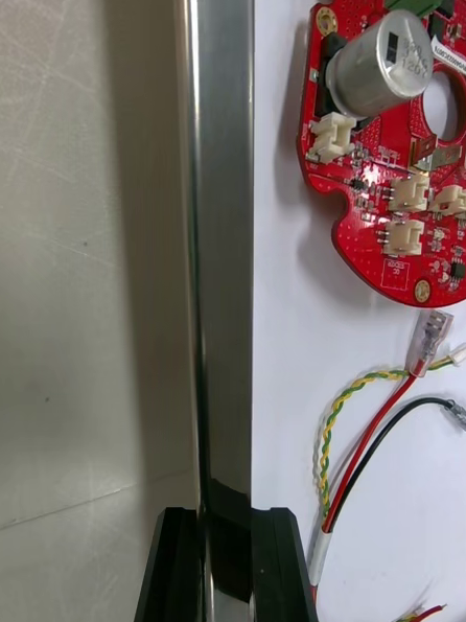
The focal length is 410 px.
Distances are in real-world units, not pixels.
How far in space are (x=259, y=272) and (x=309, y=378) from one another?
0.039 m

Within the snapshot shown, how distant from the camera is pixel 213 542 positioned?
8.7 centimetres

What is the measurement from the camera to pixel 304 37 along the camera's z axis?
98 mm

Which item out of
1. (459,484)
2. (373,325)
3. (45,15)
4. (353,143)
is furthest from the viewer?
(459,484)

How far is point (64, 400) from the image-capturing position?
9.6 centimetres

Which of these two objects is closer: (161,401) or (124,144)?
(124,144)

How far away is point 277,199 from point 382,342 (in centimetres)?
6.2

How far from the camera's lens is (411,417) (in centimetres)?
15.2

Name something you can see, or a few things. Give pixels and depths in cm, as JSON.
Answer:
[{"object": "circuit board", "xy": [394, 226], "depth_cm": 10.3}]

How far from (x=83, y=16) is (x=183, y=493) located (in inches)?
4.63

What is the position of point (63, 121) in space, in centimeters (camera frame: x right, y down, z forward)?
(-3.4, -3.7, 8.1)

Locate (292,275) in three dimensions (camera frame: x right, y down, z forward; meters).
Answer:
(0.016, -0.010, 0.114)

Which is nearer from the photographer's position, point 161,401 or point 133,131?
point 133,131

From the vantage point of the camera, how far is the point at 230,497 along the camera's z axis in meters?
0.087

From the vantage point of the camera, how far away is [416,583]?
18.8 cm

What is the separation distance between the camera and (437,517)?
7.05 inches

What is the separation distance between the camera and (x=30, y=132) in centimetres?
7.9

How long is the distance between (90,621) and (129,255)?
0.107 metres
